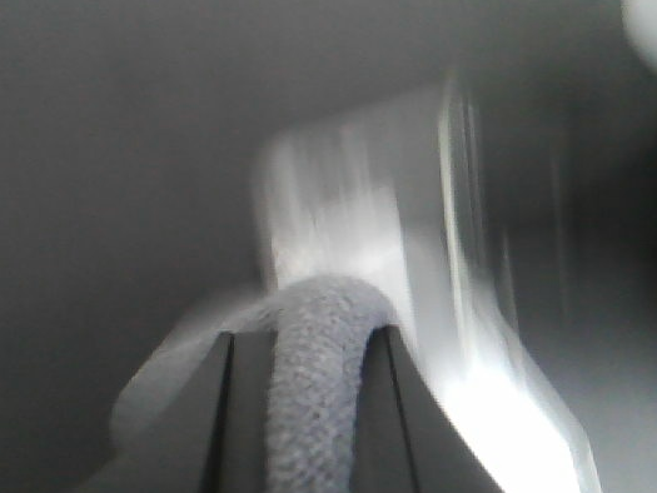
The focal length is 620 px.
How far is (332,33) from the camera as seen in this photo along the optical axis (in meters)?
0.637

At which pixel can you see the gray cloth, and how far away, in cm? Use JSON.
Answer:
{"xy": [314, 461], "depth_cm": 8.0}

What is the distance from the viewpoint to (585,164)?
0.684m

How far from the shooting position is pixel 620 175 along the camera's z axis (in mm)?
701

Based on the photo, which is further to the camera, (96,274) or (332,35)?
(332,35)

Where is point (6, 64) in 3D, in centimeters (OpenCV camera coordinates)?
(-24.9, -14.1, 46.7)

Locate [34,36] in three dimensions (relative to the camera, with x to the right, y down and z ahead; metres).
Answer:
(-0.239, -0.171, 0.491)

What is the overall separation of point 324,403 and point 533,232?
54.5cm

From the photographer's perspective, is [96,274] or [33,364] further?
[96,274]

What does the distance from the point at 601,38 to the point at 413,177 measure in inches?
17.09

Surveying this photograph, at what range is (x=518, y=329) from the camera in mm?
525

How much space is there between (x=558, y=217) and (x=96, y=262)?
1.440 ft

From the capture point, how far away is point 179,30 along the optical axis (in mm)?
556

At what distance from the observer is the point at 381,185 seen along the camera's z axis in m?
0.553

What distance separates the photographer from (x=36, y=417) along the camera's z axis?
35.4cm

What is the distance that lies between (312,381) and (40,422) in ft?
1.042

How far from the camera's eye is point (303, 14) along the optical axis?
24.99 inches

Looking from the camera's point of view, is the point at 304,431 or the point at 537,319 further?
the point at 537,319
